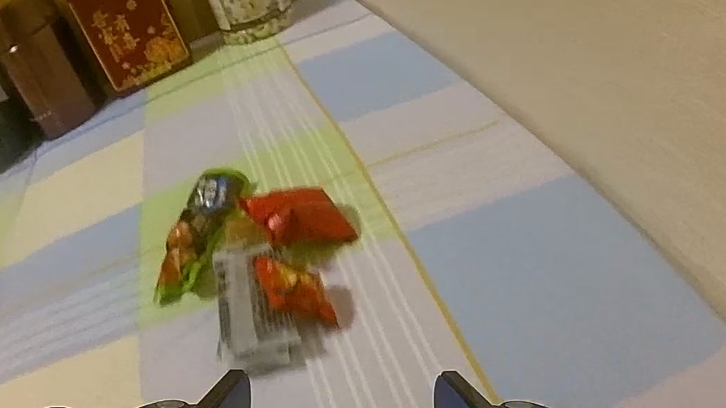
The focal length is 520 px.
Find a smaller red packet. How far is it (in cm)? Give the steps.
Pixel: (291, 289)
Endpoints: (289, 312), (304, 270)
Apparent size = sqrt((304 - 289)^2 + (312 - 270)^2) = 45 px
True size: about 2.2 cm
Depth = focal length * true size / apparent size = 520 * 2.2 / 45 = 25.4 cm
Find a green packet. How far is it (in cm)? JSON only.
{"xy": [190, 242], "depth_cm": 32.6}
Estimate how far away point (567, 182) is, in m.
0.299
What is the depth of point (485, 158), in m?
0.335
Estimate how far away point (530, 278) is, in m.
0.260
